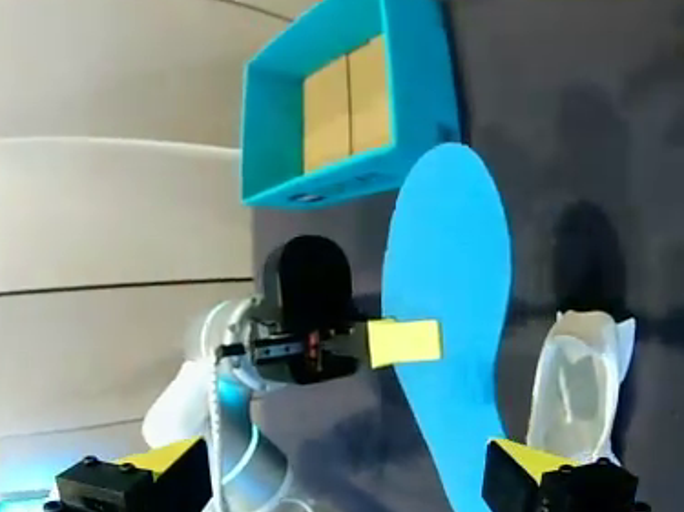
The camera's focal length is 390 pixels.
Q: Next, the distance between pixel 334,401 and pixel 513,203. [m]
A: 0.484 m
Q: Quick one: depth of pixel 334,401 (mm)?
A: 691 mm
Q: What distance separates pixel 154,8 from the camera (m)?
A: 1.357 m
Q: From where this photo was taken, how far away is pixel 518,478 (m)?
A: 0.081 m
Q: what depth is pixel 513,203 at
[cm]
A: 43.7 cm
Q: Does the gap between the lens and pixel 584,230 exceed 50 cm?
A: no
